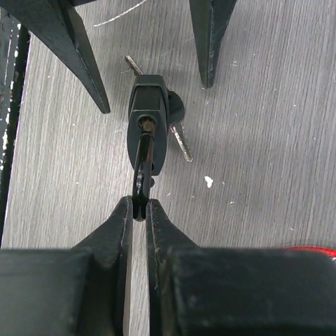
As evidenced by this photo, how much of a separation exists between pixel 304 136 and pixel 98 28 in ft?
0.686

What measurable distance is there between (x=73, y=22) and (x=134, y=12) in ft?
0.370

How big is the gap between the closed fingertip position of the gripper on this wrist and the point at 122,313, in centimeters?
8.0

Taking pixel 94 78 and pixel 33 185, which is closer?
pixel 94 78

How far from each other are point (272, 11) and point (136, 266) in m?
0.256

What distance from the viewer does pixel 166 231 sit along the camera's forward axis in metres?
0.096

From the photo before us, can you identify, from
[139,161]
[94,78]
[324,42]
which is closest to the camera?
[139,161]

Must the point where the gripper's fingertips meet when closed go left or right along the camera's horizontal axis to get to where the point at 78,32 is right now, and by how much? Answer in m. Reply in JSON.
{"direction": "left", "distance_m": 0.040}

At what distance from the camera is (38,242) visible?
0.853 feet

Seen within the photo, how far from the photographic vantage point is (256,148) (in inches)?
9.73

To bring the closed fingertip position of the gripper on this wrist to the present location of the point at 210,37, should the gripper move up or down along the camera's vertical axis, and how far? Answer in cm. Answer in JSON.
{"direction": "up", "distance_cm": 10.1}

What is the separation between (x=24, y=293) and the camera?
0.098 feet

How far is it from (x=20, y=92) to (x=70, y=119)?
61mm

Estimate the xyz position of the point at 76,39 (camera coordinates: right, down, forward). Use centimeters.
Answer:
(-5.3, -7.6, 15.7)

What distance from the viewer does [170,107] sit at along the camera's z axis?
0.757 feet

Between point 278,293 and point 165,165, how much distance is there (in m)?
0.221

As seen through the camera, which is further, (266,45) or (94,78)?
(266,45)

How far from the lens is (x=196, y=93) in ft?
0.817

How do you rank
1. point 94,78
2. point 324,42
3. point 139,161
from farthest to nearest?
point 324,42, point 94,78, point 139,161

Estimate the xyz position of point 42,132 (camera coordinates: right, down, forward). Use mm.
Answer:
(-122, -35, 258)

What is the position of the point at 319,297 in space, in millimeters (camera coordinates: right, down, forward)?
(17, 15, 32)

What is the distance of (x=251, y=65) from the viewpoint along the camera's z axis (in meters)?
0.246

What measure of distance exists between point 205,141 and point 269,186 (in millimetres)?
68

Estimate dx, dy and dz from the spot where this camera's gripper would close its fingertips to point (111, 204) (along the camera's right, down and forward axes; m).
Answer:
(-0.038, 0.015, 0.107)

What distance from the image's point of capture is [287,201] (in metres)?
0.246

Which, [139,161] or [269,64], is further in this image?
[269,64]

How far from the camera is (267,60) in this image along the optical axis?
0.804 feet
